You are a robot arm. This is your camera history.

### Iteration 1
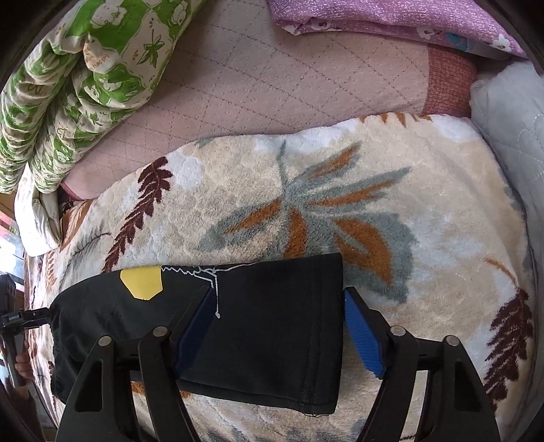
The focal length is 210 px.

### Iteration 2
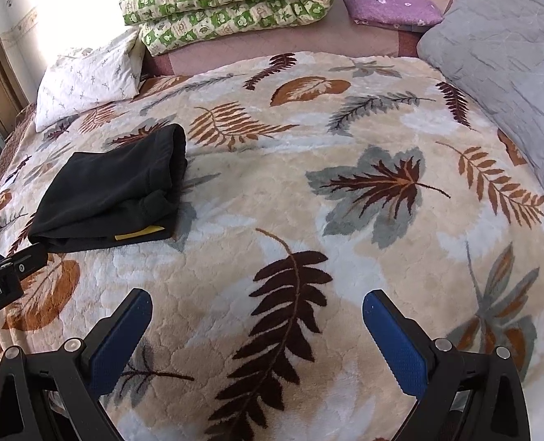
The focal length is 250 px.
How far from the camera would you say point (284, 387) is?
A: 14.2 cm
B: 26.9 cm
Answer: A
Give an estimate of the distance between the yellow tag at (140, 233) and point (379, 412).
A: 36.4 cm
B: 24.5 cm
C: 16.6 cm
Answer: B
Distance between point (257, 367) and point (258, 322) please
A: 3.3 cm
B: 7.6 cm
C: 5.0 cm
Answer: A
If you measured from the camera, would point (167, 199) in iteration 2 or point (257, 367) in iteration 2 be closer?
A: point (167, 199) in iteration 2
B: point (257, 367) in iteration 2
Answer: B
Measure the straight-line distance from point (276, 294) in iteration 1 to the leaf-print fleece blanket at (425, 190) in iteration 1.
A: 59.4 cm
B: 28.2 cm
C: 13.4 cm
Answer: C
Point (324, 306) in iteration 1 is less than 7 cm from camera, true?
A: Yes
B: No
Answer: B
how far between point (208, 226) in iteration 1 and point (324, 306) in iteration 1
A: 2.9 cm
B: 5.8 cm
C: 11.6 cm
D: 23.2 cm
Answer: C
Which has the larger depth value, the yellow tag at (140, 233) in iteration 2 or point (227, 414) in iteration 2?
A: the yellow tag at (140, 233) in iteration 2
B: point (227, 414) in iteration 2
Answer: A
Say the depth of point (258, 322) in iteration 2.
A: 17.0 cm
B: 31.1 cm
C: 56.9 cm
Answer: A
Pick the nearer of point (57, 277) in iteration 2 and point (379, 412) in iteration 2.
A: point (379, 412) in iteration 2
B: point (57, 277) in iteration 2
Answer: A
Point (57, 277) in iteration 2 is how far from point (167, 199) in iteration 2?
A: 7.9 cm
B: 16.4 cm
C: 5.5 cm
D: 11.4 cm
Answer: B
